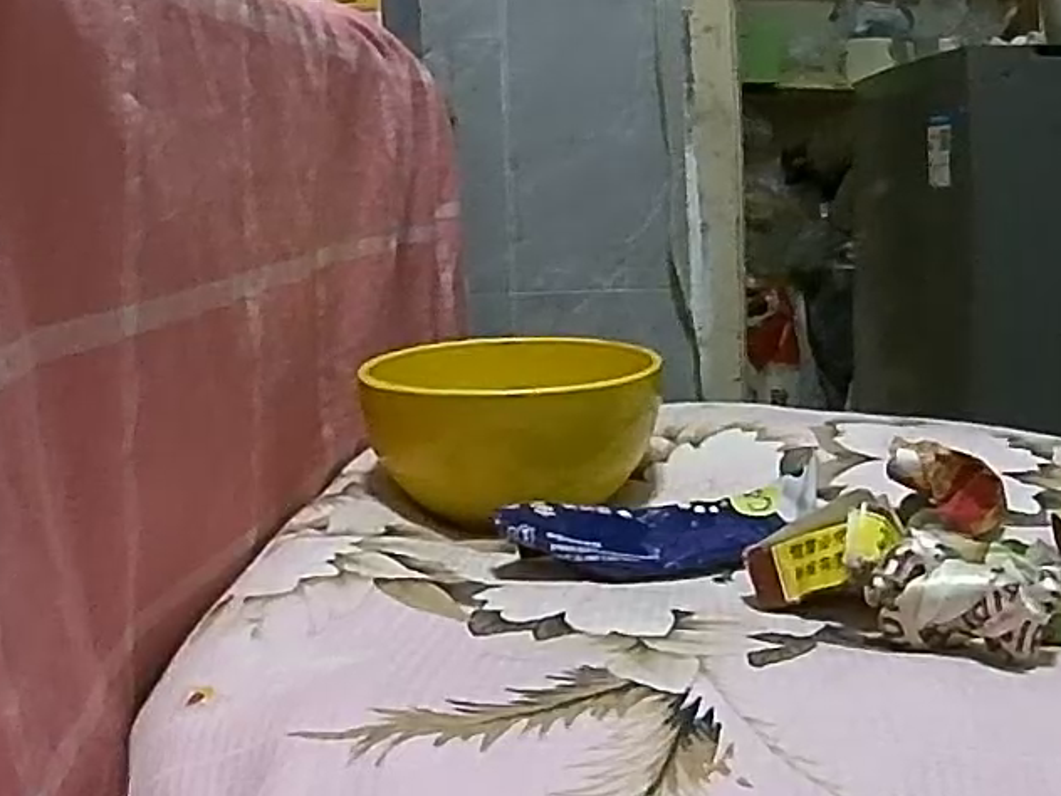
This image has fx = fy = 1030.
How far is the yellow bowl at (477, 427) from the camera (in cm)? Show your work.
Physical size ≈ 12.0 cm
Edges: (369, 438), (651, 424)
Size in pixels = √((651 − 369)² + (438 − 424)²) = 282 px
Depth = focal length × physical size / size in pixels = 1030 × 12.0 / 282 = 43.8 cm
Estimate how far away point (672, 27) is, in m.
0.799
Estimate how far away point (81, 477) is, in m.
0.270
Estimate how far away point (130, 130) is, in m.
0.268
